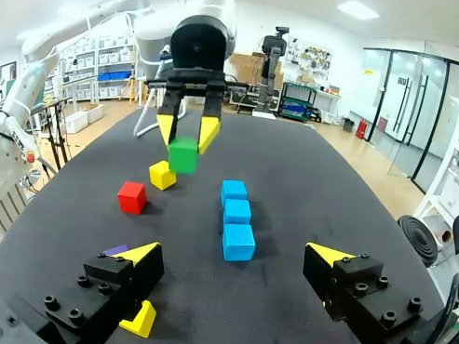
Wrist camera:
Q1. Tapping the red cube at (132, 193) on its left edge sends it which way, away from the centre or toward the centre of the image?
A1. toward the centre

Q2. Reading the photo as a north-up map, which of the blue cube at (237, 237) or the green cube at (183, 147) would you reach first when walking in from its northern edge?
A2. the green cube

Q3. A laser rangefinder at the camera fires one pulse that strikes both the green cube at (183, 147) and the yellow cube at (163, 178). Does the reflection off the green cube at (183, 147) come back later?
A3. no

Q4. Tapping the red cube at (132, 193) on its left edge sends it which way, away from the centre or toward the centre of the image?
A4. toward the centre

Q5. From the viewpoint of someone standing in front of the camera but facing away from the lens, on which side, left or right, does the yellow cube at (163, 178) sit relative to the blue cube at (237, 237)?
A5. left

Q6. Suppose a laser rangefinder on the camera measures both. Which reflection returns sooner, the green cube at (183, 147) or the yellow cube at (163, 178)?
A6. the green cube

